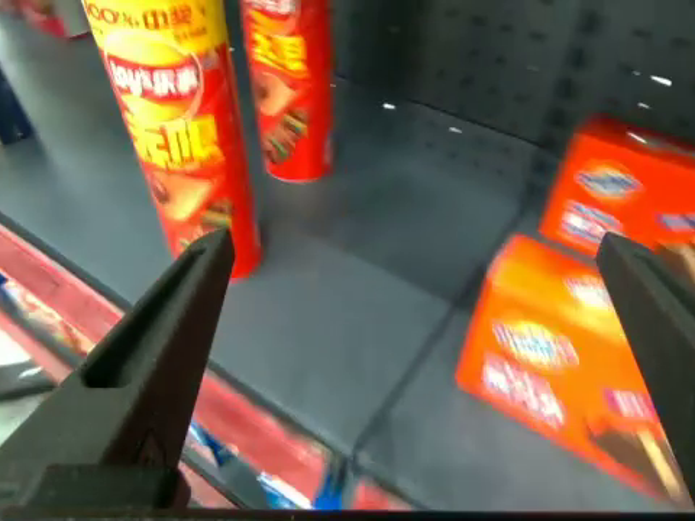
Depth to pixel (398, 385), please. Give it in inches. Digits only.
11.5
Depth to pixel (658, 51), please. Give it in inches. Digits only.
11.4
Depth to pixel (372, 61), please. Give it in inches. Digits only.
16.9
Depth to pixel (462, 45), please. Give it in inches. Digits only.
14.6
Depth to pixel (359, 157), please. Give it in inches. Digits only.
17.9
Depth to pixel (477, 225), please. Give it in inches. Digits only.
15.4
